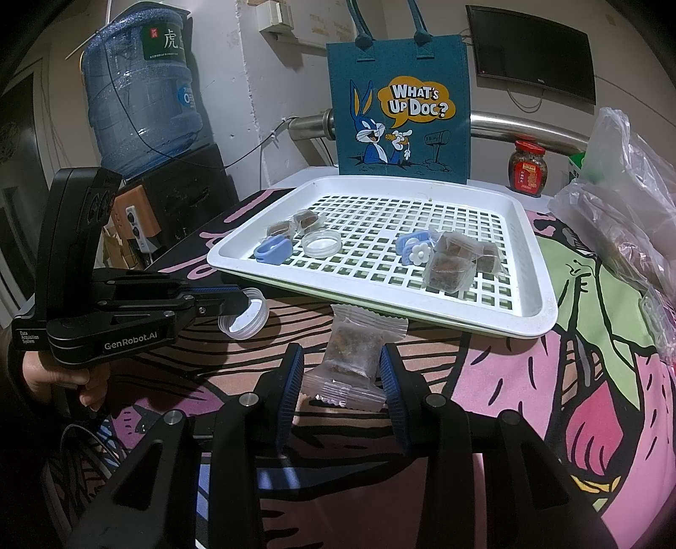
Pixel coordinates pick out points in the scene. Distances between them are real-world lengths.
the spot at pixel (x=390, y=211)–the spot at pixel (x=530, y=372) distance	0.250 m
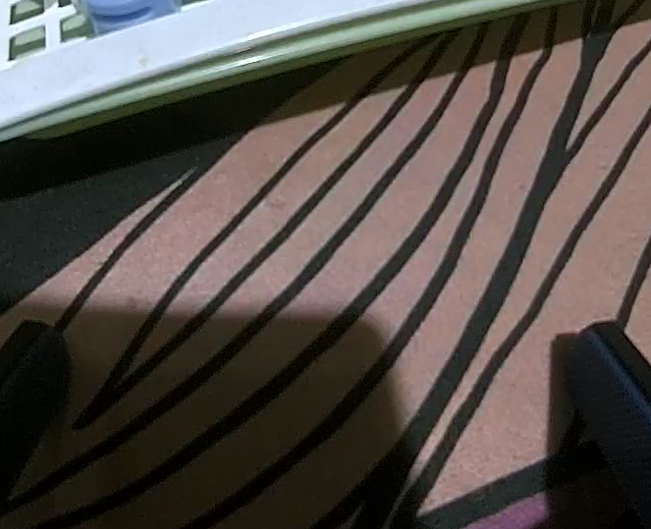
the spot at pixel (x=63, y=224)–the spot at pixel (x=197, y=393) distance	0.051 m
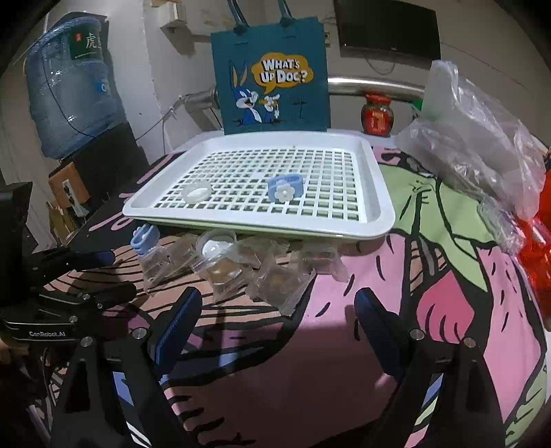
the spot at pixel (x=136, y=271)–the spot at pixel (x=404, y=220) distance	0.299 m
